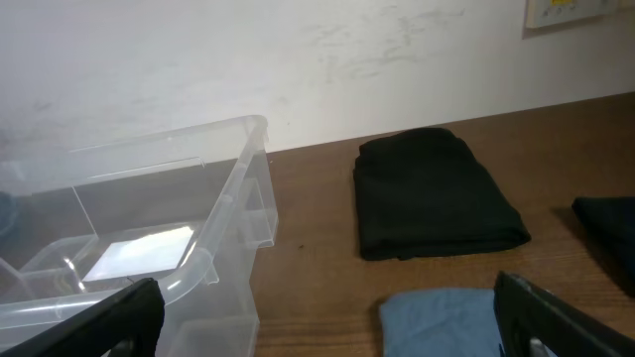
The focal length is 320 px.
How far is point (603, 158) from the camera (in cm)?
42.1
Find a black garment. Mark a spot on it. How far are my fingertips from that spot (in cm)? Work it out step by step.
Where the fingertips would meet: pixel (313, 295), depth ≈ 9.5 cm
Black garment: pixel (435, 212), depth ≈ 34.8 cm
Ahead = object depth - fingertip depth = 34.8 - 9.5 = 25.3 cm
Right of the fingertips ≈ 13.1 cm
Down from the fingertips ≈ 0.4 cm
Total distance = √(ahead² + right² + down²) = √(25.3² + 13.1² + 0.4²) = 28.5 cm
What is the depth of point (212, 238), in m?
0.203
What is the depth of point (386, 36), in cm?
55.1
